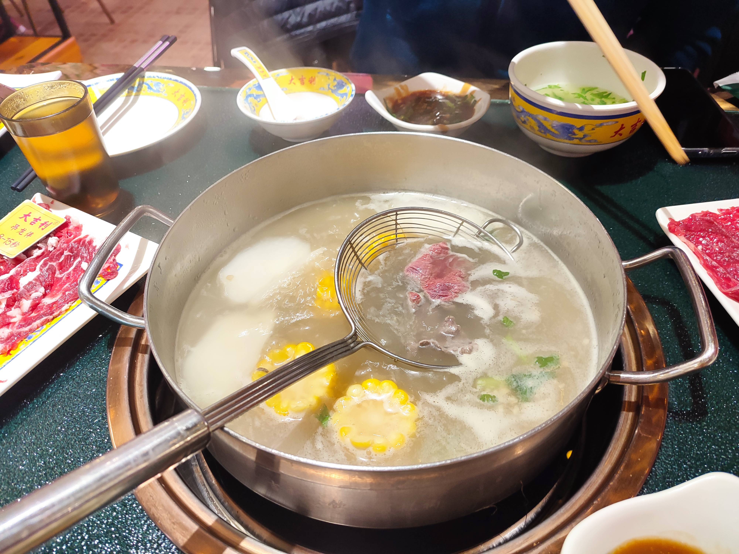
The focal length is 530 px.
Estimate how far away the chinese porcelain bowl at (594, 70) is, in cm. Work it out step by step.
Edge pixels: (509, 88), (664, 88)
Physical span ≈ 13.4 cm
Apparent span = 664 - 509 = 155 px
Distance from the camera = focal length * physical span / apparent span = 530 * 13.4 / 155 = 45.8 cm
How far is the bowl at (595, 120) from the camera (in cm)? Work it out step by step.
Edge pixels: (509, 90), (663, 90)
Physical span ≈ 13.3 cm
Apparent span = 663 - 509 = 154 px
Distance from the camera = focal length * physical span / apparent span = 530 * 13.3 / 154 = 45.8 cm
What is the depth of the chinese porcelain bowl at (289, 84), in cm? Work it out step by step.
Edge pixels: (236, 96), (354, 96)
Physical span ≈ 11.5 cm
Apparent span = 354 - 236 = 118 px
Distance from the camera = focal length * physical span / apparent span = 530 * 11.5 / 118 = 51.7 cm
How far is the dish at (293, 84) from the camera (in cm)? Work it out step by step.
Edge pixels: (236, 98), (353, 98)
Physical span ≈ 11.5 cm
Apparent span = 353 - 236 = 117 px
Distance from the camera = focal length * physical span / apparent span = 530 * 11.5 / 117 = 52.1 cm
